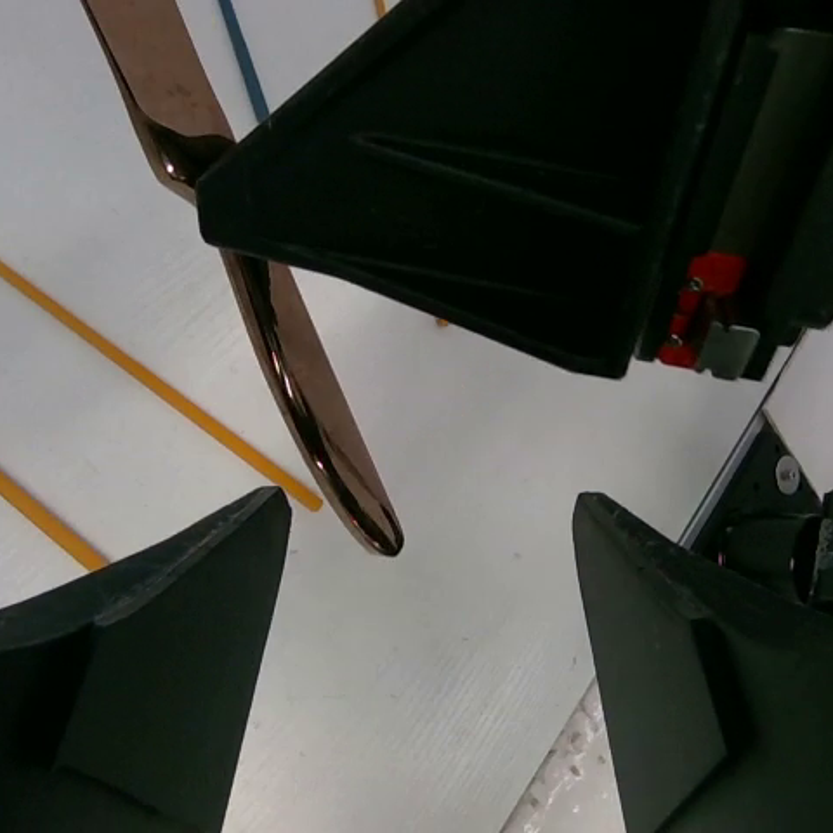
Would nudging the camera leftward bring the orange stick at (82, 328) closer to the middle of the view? yes
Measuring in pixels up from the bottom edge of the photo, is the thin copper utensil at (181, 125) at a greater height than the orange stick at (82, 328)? yes
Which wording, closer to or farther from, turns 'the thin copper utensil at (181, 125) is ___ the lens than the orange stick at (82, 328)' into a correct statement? closer to
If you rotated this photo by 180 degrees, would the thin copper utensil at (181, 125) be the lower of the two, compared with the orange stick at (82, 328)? yes
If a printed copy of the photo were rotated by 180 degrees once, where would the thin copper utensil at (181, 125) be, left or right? right
